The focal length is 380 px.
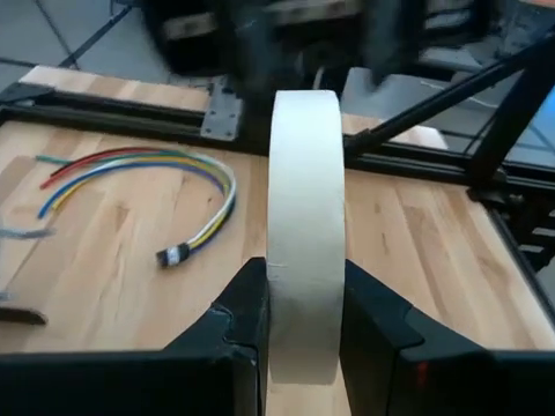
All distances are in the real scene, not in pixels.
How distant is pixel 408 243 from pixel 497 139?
0.228 meters

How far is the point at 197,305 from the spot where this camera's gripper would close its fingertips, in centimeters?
29.0

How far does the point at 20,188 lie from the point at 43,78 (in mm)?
292

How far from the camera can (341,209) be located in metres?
0.089

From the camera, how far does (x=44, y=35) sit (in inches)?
113.58

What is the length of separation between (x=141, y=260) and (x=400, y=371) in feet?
1.263

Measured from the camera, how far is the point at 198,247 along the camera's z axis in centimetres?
42.9

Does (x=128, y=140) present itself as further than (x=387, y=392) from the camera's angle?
Yes

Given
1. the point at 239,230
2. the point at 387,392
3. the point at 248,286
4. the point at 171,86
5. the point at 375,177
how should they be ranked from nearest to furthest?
1. the point at 387,392
2. the point at 248,286
3. the point at 239,230
4. the point at 375,177
5. the point at 171,86

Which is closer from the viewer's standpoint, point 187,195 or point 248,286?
point 248,286

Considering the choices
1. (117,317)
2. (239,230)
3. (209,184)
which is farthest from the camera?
(209,184)

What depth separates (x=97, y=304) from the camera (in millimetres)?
356

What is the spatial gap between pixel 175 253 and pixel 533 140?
3153 mm

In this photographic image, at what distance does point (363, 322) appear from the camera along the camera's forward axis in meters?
0.073

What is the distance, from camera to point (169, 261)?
39.6cm

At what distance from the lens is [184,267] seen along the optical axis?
40.6cm

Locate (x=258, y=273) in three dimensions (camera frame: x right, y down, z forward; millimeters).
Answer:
(-5, 16, 92)

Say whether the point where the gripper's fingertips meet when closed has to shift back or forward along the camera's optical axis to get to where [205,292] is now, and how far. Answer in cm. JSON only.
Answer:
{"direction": "forward", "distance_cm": 27.7}

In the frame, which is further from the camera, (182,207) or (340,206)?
(182,207)

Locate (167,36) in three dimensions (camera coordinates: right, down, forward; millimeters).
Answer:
(-62, -96, 209)

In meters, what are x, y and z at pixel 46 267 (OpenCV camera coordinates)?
(-0.236, 0.061, 0.377)

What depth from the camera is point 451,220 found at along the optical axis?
543mm

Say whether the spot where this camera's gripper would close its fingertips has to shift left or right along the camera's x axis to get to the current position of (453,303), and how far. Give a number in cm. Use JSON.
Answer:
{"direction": "right", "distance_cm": 19.4}

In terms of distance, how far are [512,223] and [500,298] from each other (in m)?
0.272

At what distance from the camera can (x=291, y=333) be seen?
8.8cm

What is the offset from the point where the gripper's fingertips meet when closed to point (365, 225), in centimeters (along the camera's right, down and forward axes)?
(11.0, 0.4, 39.5)

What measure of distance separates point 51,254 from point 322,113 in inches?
15.26
